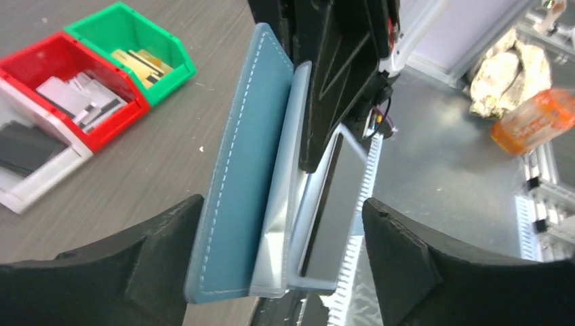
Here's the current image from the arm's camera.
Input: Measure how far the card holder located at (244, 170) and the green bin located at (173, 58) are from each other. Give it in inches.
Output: 21.4
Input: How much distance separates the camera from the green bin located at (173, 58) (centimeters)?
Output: 56.4
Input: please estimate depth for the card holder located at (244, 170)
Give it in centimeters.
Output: 10.5
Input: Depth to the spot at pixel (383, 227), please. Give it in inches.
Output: 4.5
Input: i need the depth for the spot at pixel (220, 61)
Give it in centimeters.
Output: 63.7
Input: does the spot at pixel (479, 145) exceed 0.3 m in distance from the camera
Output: Yes.
